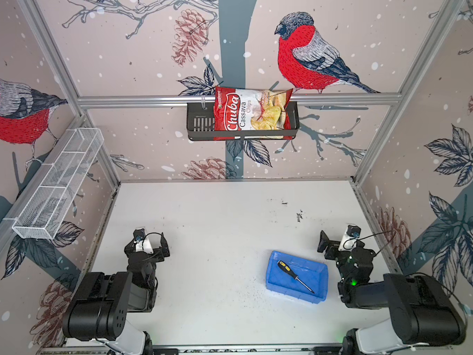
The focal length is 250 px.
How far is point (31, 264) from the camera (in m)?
0.75
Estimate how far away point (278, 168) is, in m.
1.22
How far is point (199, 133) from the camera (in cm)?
94.3
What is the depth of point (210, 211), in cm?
112.3
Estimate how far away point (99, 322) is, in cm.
44.8
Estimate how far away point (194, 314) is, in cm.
84.8
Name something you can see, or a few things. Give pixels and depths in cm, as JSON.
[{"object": "black yellow screwdriver", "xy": [285, 267], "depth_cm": 91.9}, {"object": "blue plastic bin", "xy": [315, 275], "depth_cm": 92.0}, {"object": "white wire mesh shelf", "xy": [42, 218], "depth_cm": 70.7}]
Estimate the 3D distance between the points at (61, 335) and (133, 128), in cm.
80.2
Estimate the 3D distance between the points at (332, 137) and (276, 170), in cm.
28.3
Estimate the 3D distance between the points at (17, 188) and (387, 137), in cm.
131.8
